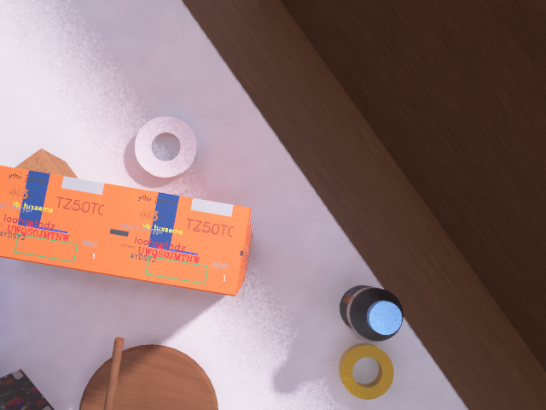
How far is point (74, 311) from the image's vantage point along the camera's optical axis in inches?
25.27

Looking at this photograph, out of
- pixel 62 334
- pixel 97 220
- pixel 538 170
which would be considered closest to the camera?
pixel 97 220

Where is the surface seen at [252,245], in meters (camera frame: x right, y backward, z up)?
(-0.022, -0.655, -0.045)

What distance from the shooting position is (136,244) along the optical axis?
0.363m

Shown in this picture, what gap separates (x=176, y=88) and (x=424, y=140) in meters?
0.705

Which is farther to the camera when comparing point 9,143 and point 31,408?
point 9,143

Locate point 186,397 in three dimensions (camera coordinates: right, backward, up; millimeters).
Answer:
(-92, -623, -204)

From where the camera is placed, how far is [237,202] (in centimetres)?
65.9

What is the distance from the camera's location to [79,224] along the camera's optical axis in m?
0.363

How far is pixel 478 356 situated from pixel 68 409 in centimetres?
110.0

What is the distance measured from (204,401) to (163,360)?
2.39 inches

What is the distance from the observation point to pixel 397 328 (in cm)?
53.4

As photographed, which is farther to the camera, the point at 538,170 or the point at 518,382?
the point at 518,382

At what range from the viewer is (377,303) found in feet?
1.757

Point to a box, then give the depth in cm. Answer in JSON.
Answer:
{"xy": [124, 231], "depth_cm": 36.4}

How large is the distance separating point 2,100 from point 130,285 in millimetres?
255

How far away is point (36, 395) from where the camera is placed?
0.618 meters

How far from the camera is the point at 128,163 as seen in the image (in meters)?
0.660
